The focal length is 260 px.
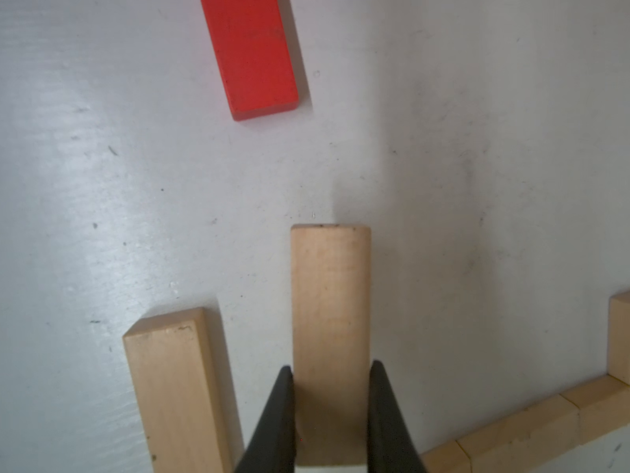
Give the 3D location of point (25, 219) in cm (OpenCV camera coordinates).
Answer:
(-12.0, -0.6, 11.2)

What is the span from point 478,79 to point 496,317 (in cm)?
14.2

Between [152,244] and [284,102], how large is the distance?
0.281 feet

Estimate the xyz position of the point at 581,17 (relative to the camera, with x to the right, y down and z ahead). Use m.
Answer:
(0.171, -0.131, 0.163)

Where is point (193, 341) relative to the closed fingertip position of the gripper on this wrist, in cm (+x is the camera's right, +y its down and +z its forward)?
(-5.8, -0.5, 2.6)

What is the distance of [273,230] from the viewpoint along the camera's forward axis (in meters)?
0.135

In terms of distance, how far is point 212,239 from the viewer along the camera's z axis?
0.129 metres

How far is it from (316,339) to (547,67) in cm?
21.1

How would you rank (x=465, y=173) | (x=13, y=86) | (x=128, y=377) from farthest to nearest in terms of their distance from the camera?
(x=465, y=173) → (x=128, y=377) → (x=13, y=86)

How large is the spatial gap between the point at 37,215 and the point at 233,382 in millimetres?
112

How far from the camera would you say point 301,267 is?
77 millimetres

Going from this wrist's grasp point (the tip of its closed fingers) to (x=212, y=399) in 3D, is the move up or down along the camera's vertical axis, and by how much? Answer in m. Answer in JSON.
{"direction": "down", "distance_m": 0.025}

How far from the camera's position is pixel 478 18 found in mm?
147

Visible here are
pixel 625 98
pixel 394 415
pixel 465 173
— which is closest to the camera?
pixel 394 415

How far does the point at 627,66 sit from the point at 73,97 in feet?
1.078

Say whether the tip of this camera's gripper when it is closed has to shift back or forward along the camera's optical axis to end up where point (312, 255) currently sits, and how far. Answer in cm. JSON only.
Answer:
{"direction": "back", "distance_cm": 1.9}

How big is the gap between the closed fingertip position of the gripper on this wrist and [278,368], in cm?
5.8

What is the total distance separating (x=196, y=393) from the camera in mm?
126

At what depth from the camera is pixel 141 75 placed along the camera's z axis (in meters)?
0.114

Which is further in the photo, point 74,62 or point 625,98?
point 625,98

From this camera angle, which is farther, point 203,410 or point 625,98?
point 625,98

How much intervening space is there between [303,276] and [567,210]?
208mm

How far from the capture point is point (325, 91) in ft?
0.435

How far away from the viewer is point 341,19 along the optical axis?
0.426 ft

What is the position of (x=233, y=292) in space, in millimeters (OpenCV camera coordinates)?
(-41, 26, 135)

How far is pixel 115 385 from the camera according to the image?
13.0 centimetres

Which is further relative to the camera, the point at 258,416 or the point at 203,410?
the point at 258,416
